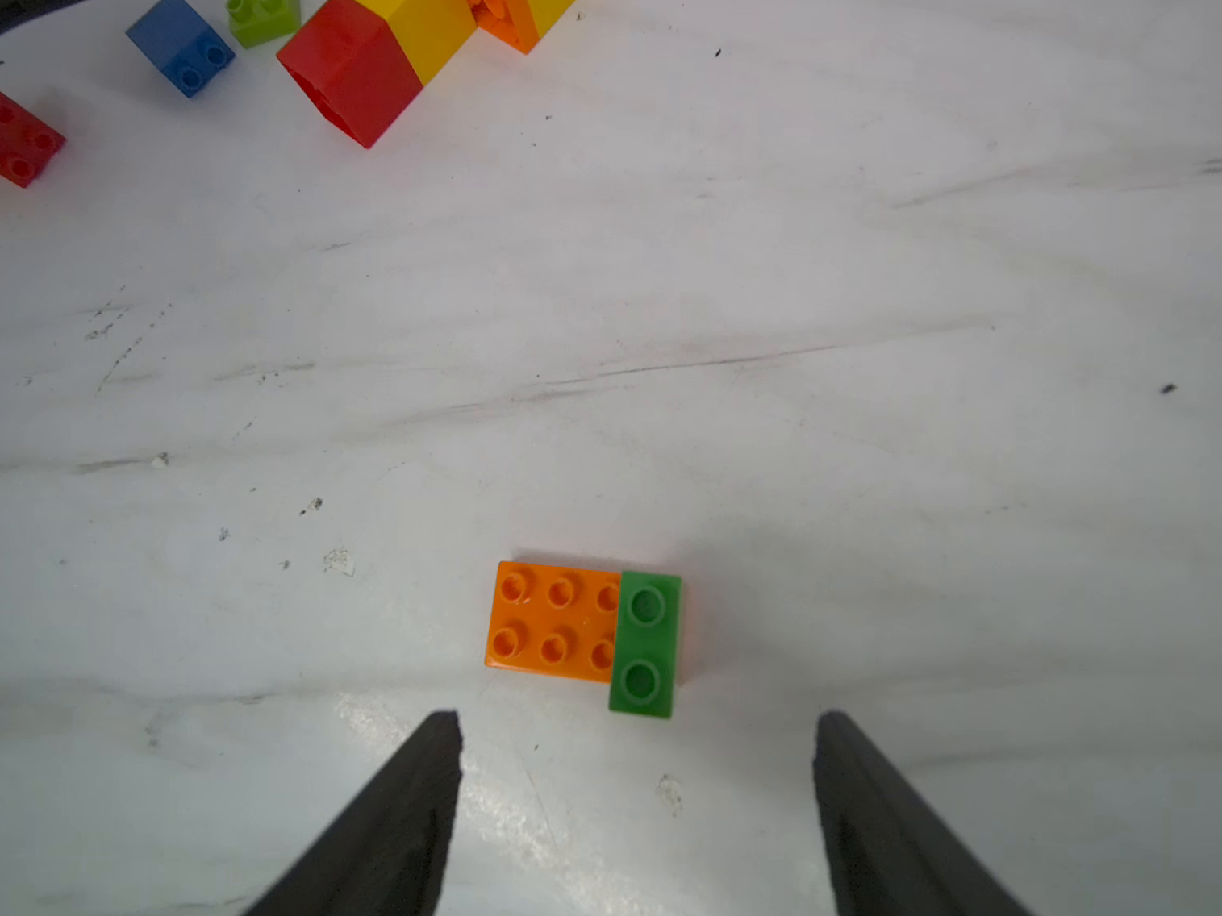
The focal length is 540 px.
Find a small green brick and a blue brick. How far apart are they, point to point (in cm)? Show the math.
Small green brick: at (270, 23), depth ~ 26.7 cm
Blue brick: at (173, 36), depth ~ 25.7 cm
Offset across the image ~ 4.2 cm
Depth offset = 26.7 - 25.7 = 1.0 cm
Total distance = sqrt(offset across the image**2 + depth offset**2) = sqrt(4.2**2 + 1.0**2) = 4.3 cm
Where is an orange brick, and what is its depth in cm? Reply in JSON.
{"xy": [555, 608], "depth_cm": 17.3}
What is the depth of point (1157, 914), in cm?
14.5
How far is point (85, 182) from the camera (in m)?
0.265
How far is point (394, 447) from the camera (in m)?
0.208
